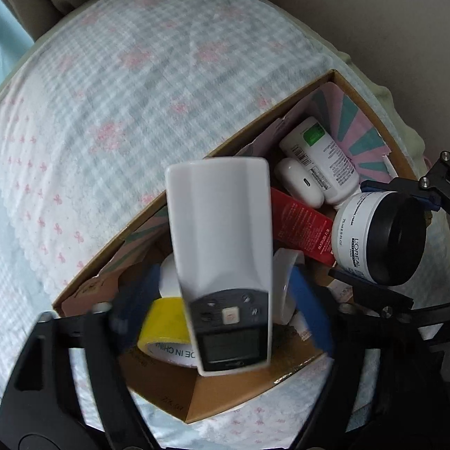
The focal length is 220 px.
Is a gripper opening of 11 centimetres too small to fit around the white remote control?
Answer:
no
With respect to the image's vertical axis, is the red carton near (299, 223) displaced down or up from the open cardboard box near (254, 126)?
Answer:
down
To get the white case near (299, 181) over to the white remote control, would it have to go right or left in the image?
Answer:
left
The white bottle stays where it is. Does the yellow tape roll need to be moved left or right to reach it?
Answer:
right
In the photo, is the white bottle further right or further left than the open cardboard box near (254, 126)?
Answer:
right
